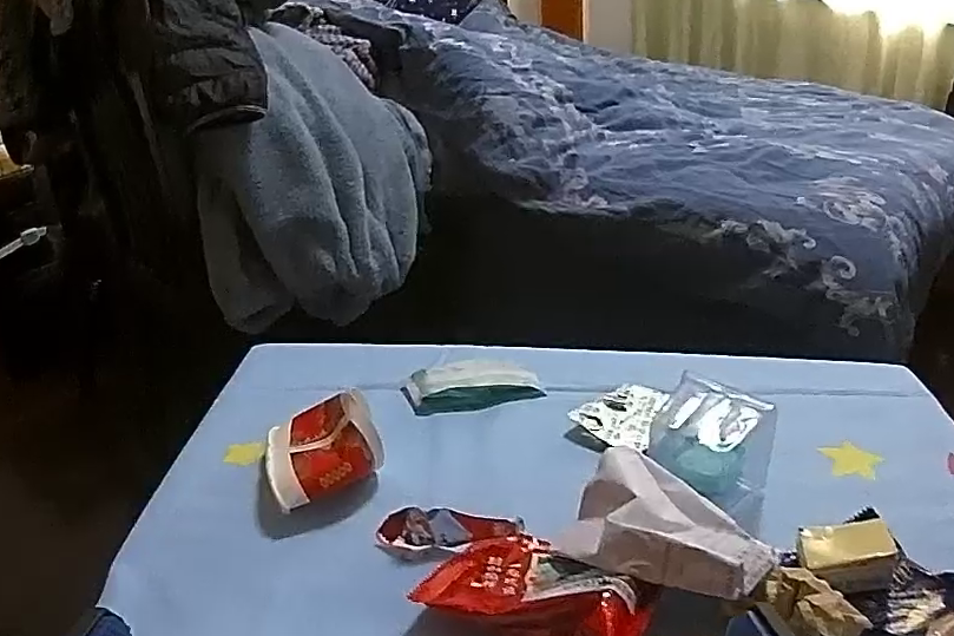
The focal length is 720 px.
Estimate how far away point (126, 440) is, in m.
1.427
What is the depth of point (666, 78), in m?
2.005
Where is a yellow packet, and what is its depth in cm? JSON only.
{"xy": [847, 544], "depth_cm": 31.8}
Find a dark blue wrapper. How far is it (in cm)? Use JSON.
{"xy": [939, 609], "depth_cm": 26.8}
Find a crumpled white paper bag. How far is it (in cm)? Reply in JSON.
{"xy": [656, 526], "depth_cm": 32.4}
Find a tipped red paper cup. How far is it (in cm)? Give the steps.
Location: (326, 450)
Endpoints: (264, 472), (375, 428)
Size in the image = sqrt((375 - 264)^2 + (472 - 428)^2) = 119 px
Actual size: about 6.8 cm
Depth = focal length * actual size / size in the image = 720 * 6.8 / 119 = 41.1 cm
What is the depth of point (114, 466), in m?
1.351
